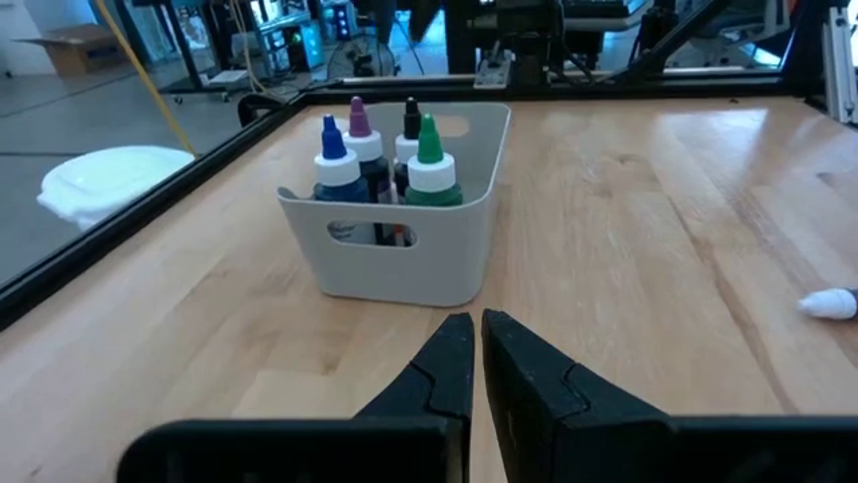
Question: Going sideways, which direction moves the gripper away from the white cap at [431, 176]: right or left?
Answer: right

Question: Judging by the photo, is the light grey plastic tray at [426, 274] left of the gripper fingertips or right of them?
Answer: left

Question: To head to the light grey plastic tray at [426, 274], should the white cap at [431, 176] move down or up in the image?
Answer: down

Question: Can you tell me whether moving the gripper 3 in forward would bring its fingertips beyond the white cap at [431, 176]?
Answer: nope

